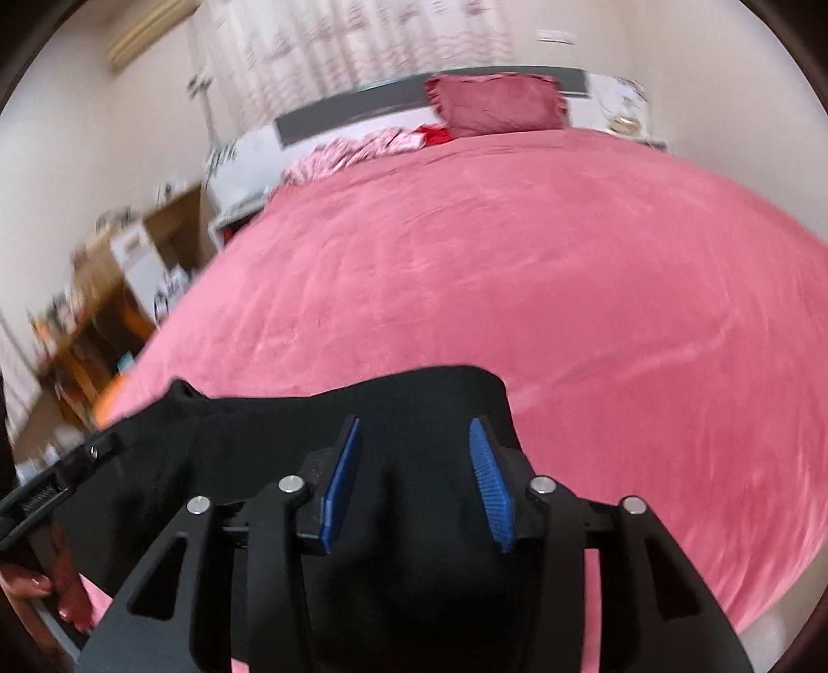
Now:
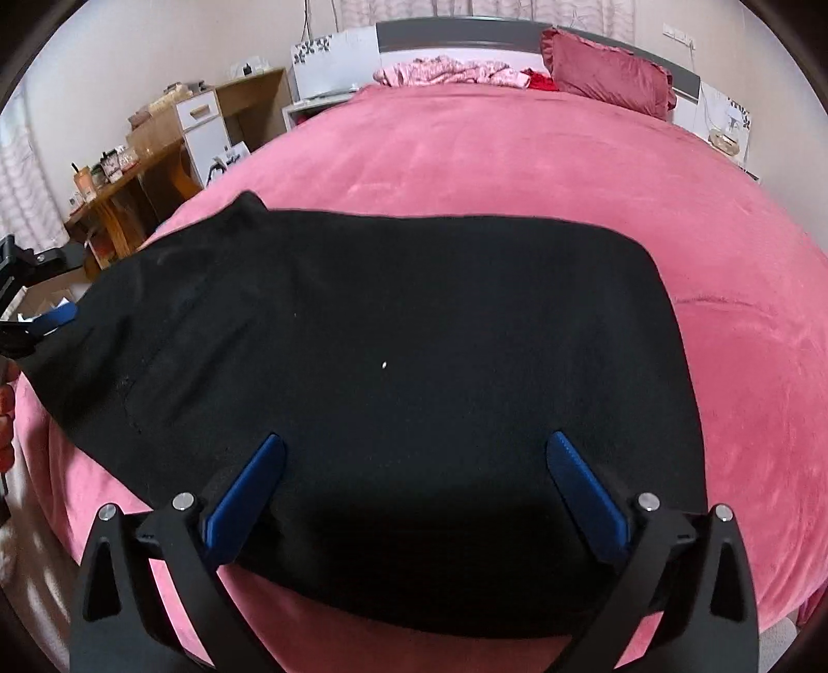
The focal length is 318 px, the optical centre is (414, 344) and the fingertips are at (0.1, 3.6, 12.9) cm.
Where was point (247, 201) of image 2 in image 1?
[177, 392]
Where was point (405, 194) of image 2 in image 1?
[297, 348]
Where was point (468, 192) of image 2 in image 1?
[345, 335]
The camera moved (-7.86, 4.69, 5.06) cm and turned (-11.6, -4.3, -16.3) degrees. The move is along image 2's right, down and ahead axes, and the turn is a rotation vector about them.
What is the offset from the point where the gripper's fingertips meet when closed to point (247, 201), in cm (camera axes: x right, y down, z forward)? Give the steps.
Match in image 1: (177, 392)
Lens distortion: too large to triangulate
Estimated depth ≈ 22.0 cm
Right of the camera ≈ -14.0 cm
Down from the camera ≈ -12.0 cm
From the fingertips = (right, down, depth) - fingertips = (-14.0, -12.0, 22.0) - (0.1, 3.6, 12.9) = (-14.1, -15.6, 9.1) cm
Between the fingers? no
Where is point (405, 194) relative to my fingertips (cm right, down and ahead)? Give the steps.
Match in image 1: (297, 348)
Lens distortion: too large to triangulate
Estimated depth ≈ 26.7 cm
Right of the camera ≈ -0.7 cm
Down from the camera ≈ -13.7 cm
From the fingertips = (right, down, depth) - fingertips = (-0.7, -13.7, 26.7) - (0.1, 3.6, 12.9) = (-0.8, -17.3, 13.8) cm
Between the fingers? no
